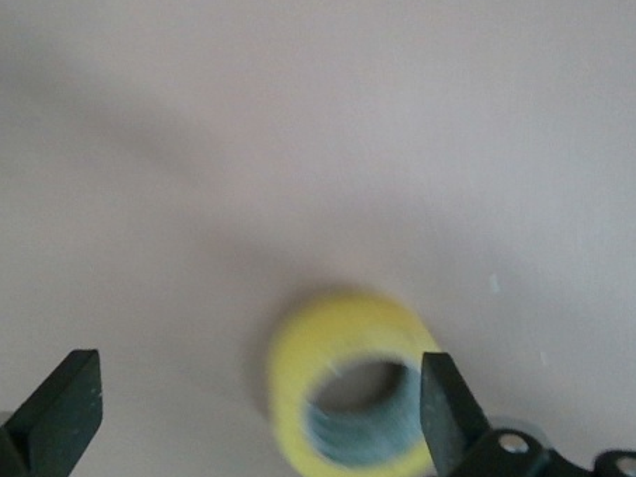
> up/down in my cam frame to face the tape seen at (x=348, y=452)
down
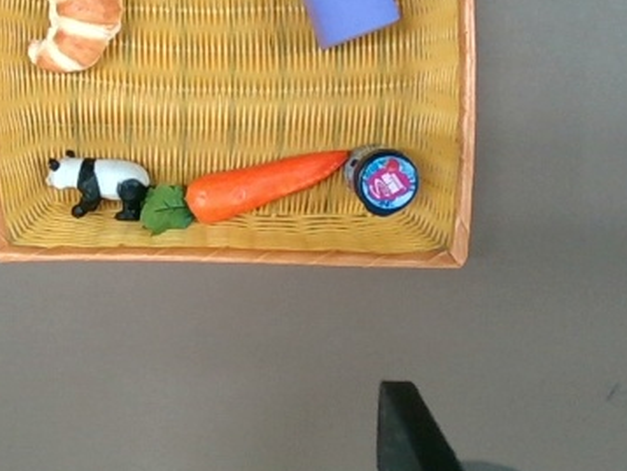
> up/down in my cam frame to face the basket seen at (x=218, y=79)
up
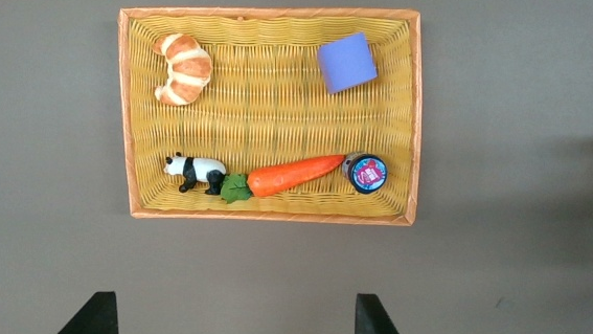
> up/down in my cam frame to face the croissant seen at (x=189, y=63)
up
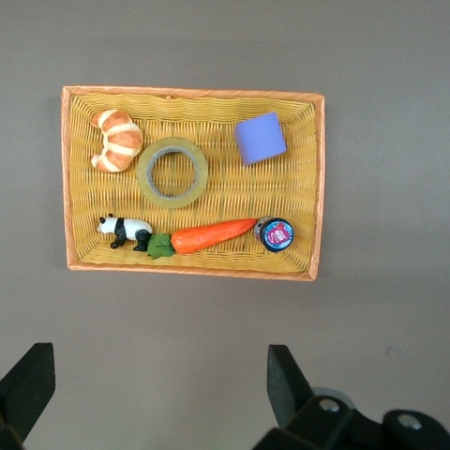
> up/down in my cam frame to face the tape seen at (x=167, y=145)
up
